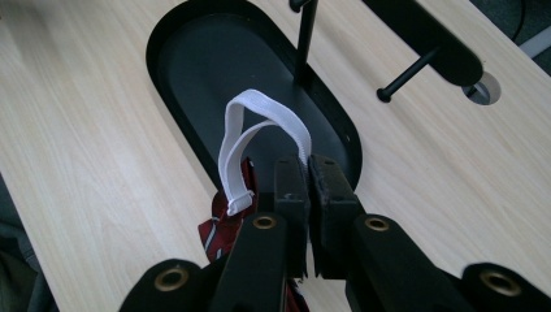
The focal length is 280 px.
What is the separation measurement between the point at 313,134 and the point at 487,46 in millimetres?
264

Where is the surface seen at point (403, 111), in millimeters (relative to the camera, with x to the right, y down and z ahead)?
(153, -53, 334)

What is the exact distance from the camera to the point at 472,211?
302 millimetres

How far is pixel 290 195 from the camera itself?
0.077 m

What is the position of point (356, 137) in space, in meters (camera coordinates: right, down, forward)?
(0.086, -0.020, 0.299)

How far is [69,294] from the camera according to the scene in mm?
272

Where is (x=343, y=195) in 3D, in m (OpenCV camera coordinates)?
(0.018, 0.011, 0.076)

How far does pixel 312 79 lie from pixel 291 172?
0.254 m

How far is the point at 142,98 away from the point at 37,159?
13.1 cm

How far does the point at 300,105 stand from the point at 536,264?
29.4cm

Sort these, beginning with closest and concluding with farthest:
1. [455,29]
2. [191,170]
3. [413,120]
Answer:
[191,170] → [413,120] → [455,29]

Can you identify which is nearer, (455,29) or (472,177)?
(472,177)

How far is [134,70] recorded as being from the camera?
1.129 ft

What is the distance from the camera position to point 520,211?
0.303m

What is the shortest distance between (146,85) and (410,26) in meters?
0.296

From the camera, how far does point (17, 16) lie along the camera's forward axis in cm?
36.6

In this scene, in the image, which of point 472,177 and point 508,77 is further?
point 508,77

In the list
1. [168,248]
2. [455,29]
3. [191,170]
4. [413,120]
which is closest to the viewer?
[168,248]

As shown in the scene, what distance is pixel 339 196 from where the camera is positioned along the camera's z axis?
7.5 centimetres

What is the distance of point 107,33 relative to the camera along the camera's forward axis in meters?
0.360

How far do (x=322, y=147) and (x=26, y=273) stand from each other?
0.393m

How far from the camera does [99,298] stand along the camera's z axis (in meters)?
0.271

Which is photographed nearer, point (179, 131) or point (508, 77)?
point (179, 131)
